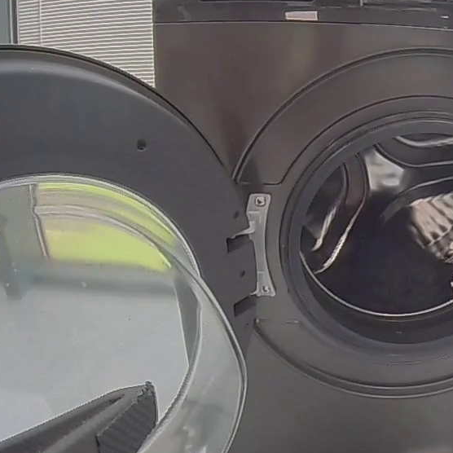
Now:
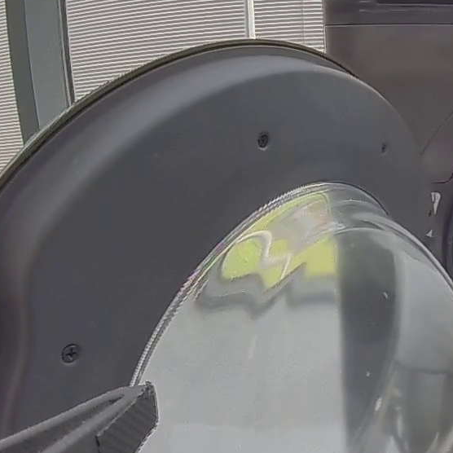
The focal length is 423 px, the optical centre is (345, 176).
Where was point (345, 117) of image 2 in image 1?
[76, 114]
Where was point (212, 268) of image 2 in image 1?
out of view
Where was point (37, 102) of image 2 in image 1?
out of view
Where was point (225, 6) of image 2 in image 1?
out of view
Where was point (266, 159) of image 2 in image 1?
out of view
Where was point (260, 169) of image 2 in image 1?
out of view
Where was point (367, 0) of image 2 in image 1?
out of view
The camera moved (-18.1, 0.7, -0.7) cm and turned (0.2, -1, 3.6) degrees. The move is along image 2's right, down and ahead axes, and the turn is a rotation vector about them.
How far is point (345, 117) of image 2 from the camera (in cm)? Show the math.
In image 1: (76, 114)
Lens distortion: too large to triangulate
Estimated depth: about 26.8 cm
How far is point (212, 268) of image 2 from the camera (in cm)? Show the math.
In image 1: out of view, so can't triangulate
Estimated depth: about 19.2 cm
